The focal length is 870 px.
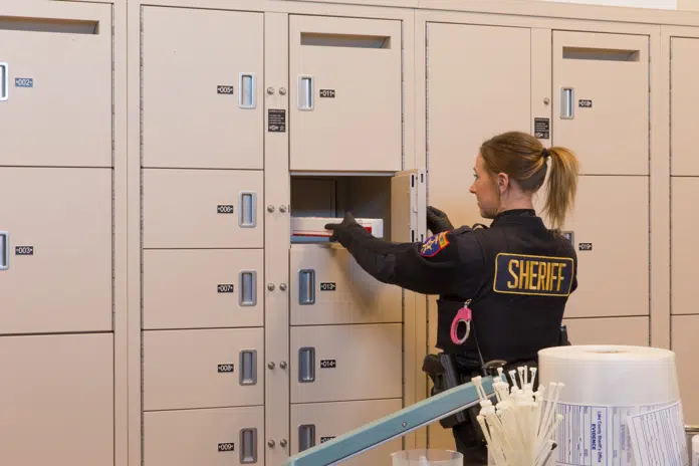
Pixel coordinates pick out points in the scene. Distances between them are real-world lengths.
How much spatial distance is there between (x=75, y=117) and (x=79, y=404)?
880 millimetres

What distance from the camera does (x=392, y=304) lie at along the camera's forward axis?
2.93 m

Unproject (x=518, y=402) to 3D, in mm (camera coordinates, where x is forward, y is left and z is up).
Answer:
(1057, -205, -205)

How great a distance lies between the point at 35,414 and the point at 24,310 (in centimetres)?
32

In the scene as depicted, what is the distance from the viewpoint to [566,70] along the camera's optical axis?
307cm

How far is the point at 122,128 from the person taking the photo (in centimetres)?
268

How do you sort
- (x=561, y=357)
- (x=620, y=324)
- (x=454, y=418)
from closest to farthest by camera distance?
(x=561, y=357)
(x=454, y=418)
(x=620, y=324)

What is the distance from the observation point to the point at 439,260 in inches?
86.4

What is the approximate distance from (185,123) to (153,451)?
1033 mm

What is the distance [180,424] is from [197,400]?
3.6 inches

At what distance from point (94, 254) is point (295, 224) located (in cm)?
64

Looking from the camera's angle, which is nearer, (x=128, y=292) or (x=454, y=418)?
(x=454, y=418)

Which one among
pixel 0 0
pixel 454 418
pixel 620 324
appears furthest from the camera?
pixel 620 324

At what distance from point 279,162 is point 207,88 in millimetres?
323

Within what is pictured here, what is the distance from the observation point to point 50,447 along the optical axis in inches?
105

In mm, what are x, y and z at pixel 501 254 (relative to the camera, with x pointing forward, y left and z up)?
(2205, -384, -55)

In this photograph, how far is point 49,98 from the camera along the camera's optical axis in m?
2.65

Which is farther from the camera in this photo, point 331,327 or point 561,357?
point 331,327

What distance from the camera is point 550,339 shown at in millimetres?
2293

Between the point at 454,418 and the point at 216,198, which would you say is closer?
the point at 454,418

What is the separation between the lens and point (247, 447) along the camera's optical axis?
2.81m

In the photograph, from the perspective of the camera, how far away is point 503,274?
2.20 metres

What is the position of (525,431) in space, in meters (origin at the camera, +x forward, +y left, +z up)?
(1.06, -0.21, -0.24)
